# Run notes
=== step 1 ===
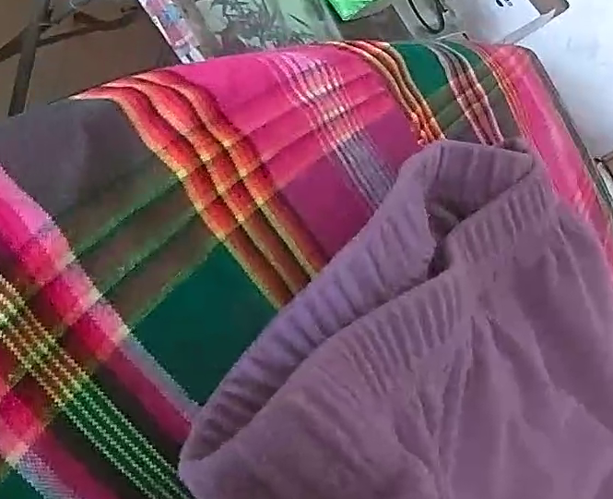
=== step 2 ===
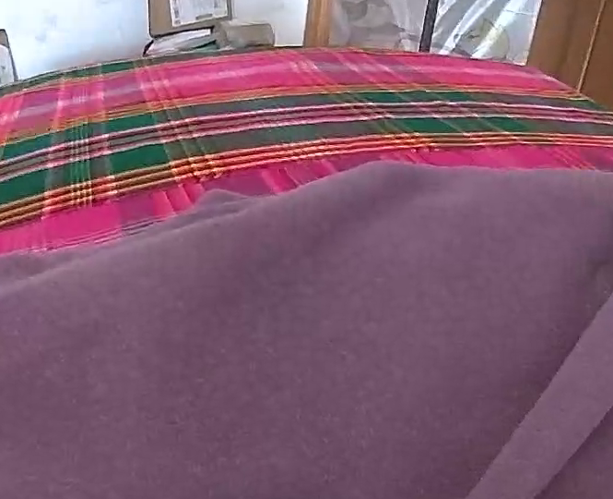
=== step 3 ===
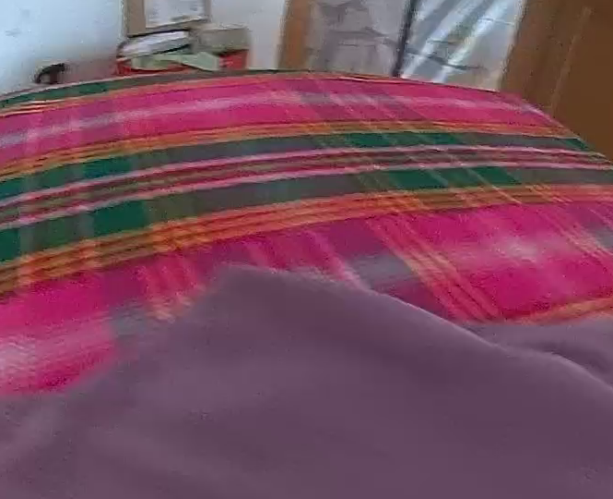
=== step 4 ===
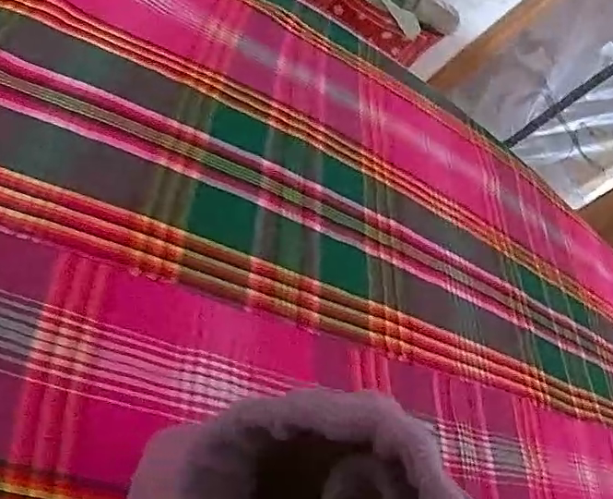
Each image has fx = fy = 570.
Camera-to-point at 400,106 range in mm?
506
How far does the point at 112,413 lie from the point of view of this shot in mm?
205
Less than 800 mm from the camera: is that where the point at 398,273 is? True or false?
True.
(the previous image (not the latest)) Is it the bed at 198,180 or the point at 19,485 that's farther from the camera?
bed at 198,180
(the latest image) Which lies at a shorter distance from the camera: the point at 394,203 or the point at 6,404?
point at 6,404
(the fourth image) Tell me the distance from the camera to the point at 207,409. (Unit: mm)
229
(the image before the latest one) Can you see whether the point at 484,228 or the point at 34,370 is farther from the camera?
point at 484,228
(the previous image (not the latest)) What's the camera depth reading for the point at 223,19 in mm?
1376
